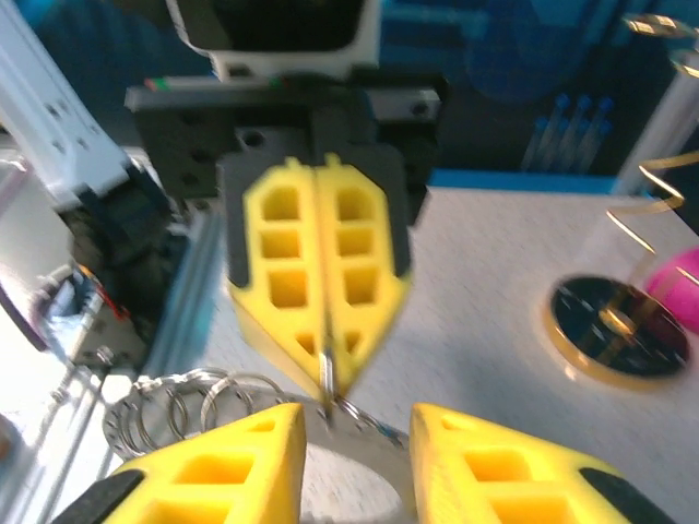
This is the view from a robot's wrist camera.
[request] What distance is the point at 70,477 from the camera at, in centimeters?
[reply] I'd estimate 34.0 centimeters.
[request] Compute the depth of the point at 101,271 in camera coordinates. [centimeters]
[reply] The camera is 40.0 centimeters from the point at 101,271.
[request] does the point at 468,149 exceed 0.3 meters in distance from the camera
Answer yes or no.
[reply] yes
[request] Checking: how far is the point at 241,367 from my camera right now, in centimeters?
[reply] Roughly 42.6 centimeters from the viewpoint.
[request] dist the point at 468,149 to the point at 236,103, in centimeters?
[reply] The distance is about 67.0 centimeters.
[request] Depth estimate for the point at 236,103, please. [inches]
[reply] That's 4.9 inches.
